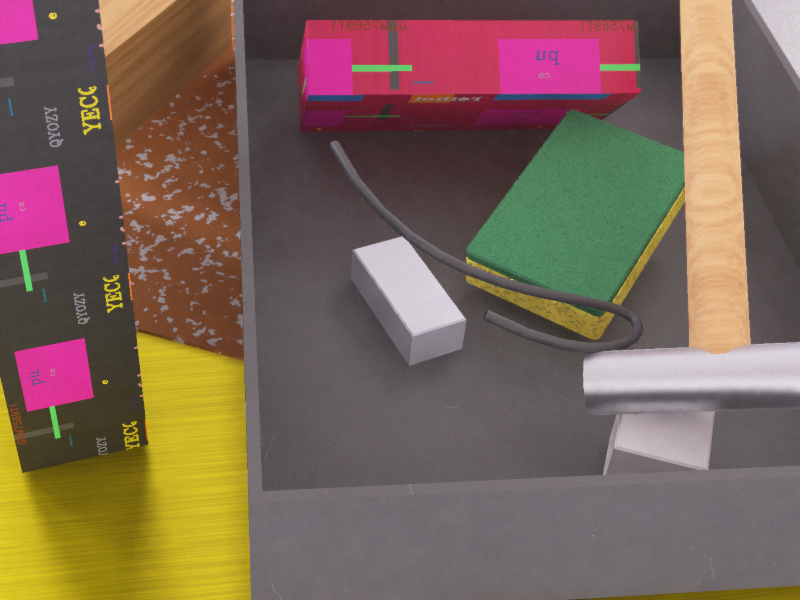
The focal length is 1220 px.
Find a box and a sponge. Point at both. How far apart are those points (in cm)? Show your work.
Box: pixel (463, 73), depth ≈ 62.6 cm
Sponge: pixel (581, 219), depth ≈ 60.3 cm
Difference across the image ≈ 9.6 cm
Depth difference = 62.6 − 60.3 = 2.3 cm
Distance = √(difference across the image² + depth difference²) = √(9.6² + 2.3²) = 9.9 cm
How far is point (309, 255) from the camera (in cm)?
63.1
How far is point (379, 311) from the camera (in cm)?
59.4
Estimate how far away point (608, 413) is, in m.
0.513
